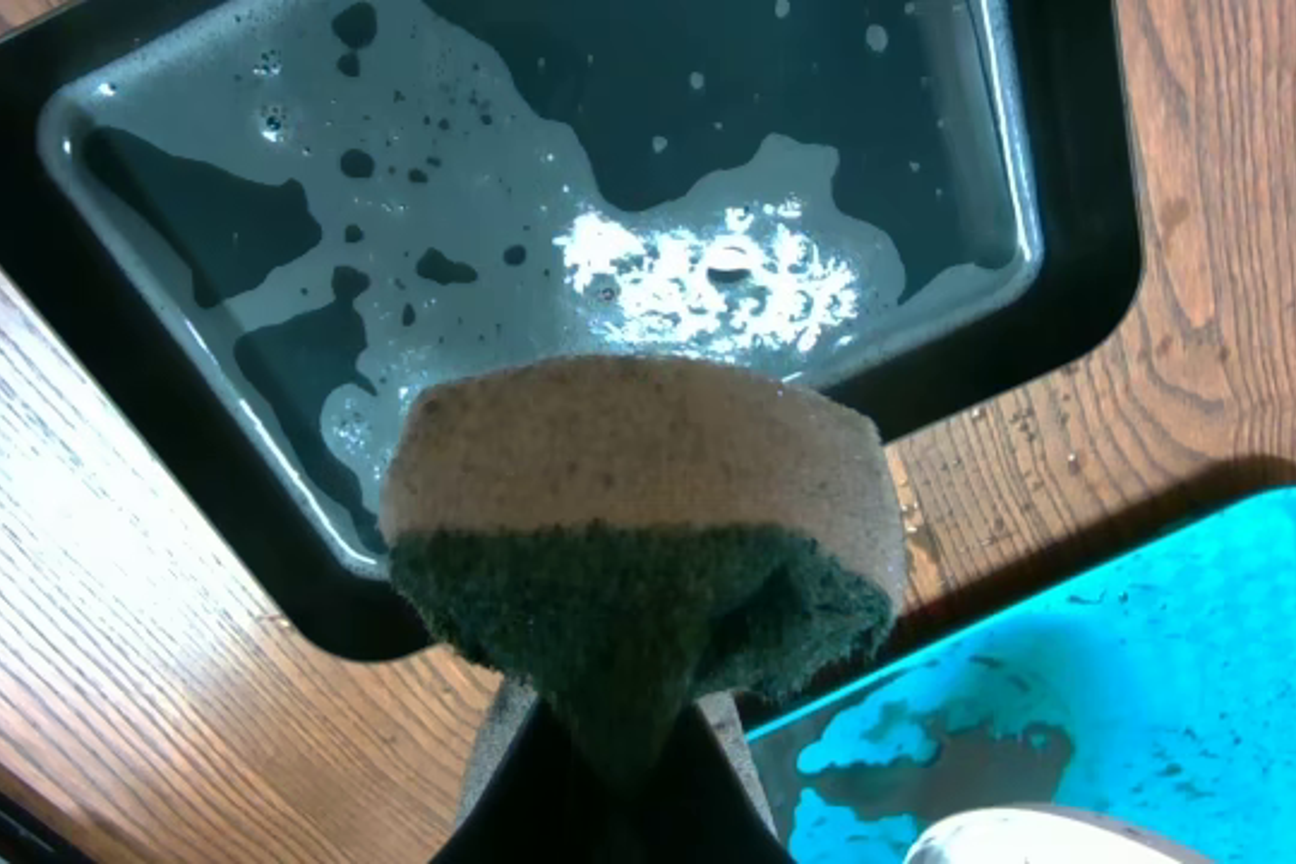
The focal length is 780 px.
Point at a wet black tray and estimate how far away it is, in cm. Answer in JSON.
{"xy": [997, 195], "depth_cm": 24.2}
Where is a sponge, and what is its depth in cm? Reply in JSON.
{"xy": [644, 529], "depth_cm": 7.3}
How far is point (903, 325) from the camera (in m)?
0.257
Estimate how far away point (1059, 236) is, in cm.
24.3
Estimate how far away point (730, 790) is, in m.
0.065
